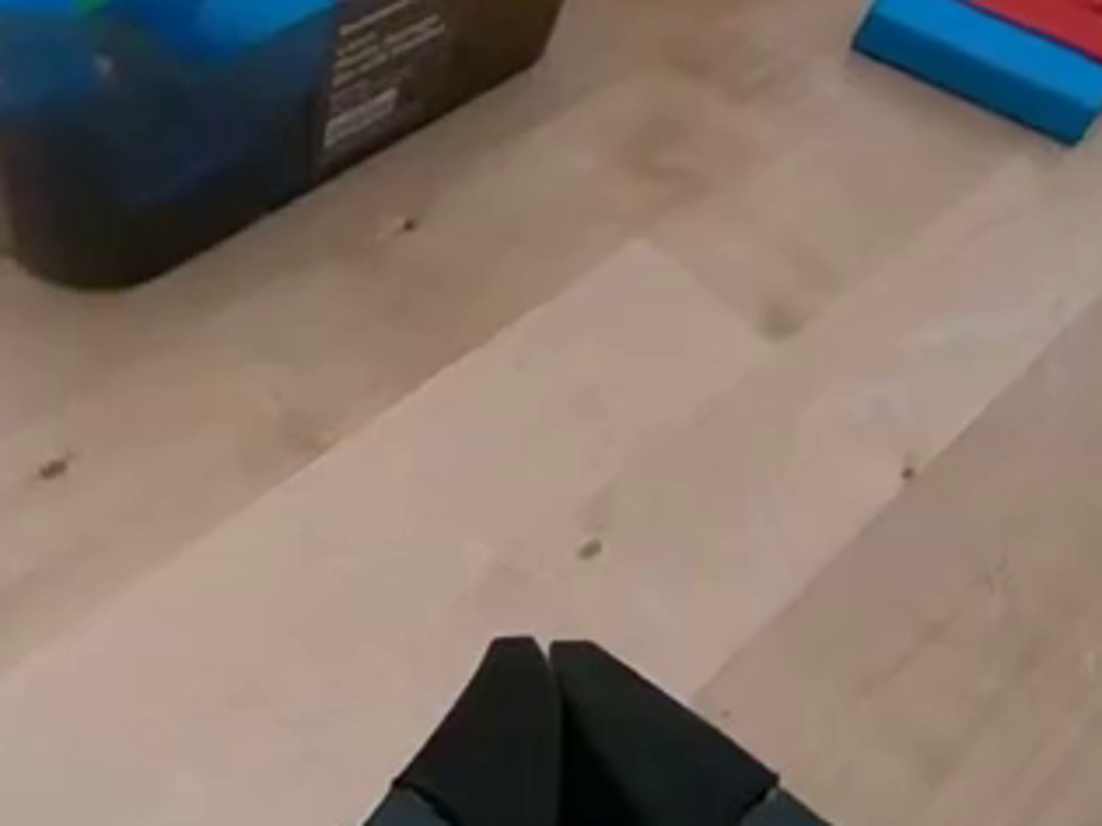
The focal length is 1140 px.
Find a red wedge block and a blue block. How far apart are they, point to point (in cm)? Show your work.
Red wedge block: at (1054, 19), depth ≈ 35.7 cm
Blue block: at (928, 36), depth ≈ 34.6 cm
Difference across the image ≈ 4.7 cm
Depth difference = 35.7 - 34.6 = 1.1 cm
Straight-line distance = √(difference across the image² + depth difference²) = √(4.7² + 1.1²) = 4.8 cm
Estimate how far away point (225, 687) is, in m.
0.227
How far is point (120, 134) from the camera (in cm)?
23.6
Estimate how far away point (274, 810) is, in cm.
21.5
